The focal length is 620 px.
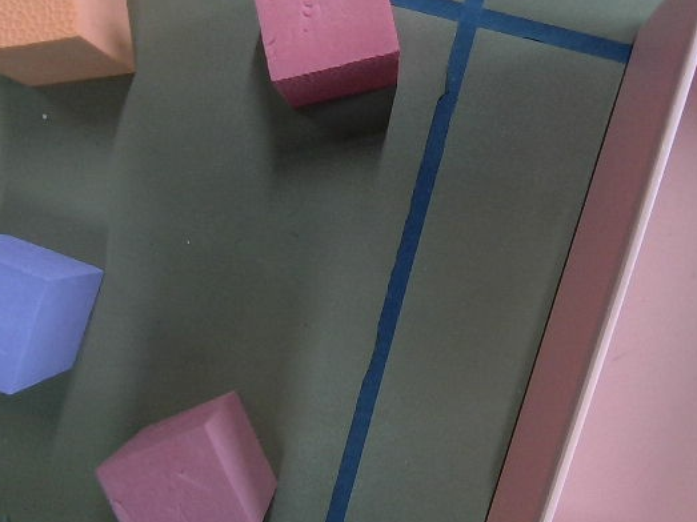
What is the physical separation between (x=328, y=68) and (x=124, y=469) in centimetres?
20.8

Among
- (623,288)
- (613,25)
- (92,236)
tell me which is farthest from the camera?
(92,236)

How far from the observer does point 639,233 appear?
0.231 metres

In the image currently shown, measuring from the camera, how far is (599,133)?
326 mm

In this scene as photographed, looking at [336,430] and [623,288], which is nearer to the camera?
[623,288]

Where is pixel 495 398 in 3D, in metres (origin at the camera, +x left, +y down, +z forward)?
(-0.081, 0.076, 0.336)

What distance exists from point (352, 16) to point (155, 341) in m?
0.202

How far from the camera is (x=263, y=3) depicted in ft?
0.916

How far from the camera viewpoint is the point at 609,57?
32.4 centimetres

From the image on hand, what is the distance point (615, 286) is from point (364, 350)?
14.6cm

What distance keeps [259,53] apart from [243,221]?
3.58 inches

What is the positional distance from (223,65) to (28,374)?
18.7 centimetres

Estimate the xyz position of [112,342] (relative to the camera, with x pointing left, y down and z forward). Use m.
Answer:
(0.132, 0.046, 0.349)

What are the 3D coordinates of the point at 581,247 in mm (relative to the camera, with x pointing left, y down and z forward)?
(-117, -7, 306)

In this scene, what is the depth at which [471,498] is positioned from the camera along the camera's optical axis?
33.9 cm

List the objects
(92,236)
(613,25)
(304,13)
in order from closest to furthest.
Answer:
1. (304,13)
2. (613,25)
3. (92,236)

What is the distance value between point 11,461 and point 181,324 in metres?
0.129

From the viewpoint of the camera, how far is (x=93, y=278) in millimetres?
338

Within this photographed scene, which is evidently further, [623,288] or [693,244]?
[693,244]

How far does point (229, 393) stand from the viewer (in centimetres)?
34.1

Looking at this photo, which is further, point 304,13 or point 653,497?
point 653,497

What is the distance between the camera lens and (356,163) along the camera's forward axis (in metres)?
0.335

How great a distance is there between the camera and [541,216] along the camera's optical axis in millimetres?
330
